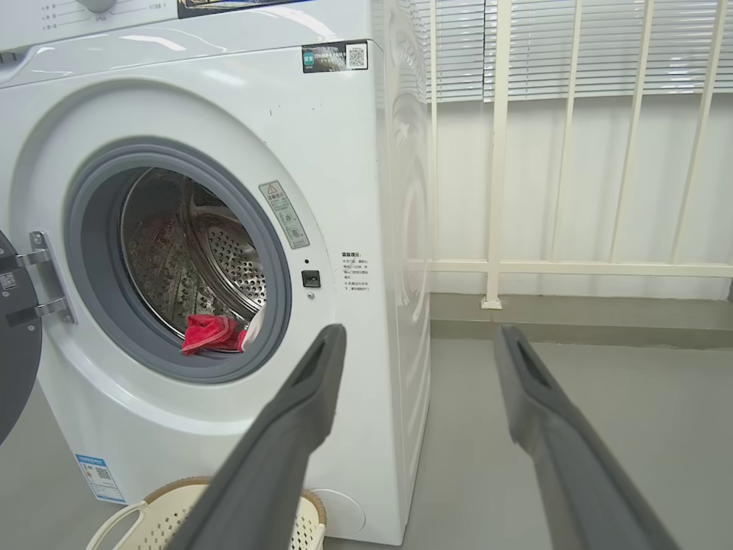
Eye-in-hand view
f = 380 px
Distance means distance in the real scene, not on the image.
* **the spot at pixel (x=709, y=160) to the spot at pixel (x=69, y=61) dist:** 166.6 cm
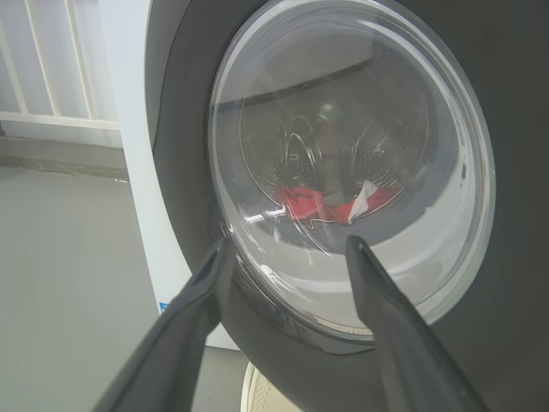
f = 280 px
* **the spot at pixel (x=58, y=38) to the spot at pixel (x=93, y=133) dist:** 38.5 cm
